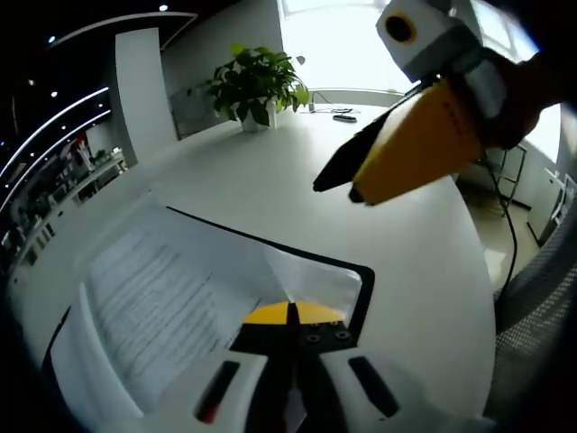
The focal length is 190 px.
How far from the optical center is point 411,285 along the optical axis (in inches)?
4.85

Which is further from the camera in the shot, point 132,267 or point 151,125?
point 151,125

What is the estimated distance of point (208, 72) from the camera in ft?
6.694

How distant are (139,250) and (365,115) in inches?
40.08

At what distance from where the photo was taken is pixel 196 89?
223.1 cm

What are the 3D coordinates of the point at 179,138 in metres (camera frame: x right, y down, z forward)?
(-2.062, -1.454, 2.892)

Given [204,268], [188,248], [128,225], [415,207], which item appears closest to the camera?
[204,268]

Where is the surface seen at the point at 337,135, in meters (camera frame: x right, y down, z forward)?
(0.128, -0.221, 0.476)

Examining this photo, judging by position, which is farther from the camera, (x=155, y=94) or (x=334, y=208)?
(x=155, y=94)

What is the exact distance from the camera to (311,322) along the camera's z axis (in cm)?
8.1

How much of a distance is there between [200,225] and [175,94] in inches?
140.39

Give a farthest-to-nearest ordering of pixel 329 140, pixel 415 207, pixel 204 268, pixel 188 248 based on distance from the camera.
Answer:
pixel 329 140
pixel 415 207
pixel 188 248
pixel 204 268

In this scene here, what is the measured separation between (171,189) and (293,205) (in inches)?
10.42

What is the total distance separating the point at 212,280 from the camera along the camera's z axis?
0.463 feet

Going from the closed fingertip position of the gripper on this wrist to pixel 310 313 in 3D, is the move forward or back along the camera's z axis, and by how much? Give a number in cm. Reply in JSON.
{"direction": "back", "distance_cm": 2.6}

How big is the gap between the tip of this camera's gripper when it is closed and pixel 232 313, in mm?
45

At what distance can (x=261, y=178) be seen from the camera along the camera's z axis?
0.304 metres

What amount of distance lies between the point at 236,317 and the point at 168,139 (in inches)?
117.76

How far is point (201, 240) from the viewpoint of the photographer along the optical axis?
0.614 feet

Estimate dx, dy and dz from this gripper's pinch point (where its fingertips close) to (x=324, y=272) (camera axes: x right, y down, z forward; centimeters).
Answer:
(2.2, -1.5, 2.5)

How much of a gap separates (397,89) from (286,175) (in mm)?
2091

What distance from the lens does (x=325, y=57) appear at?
155.1cm

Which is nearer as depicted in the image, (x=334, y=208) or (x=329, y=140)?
(x=334, y=208)

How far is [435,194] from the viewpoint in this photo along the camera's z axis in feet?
0.708

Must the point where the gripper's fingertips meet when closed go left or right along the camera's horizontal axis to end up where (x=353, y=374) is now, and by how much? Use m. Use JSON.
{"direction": "right", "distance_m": 0.018}

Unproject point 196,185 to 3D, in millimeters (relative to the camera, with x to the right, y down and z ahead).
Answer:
(-177, -58, 322)

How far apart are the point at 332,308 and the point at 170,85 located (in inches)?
154.39
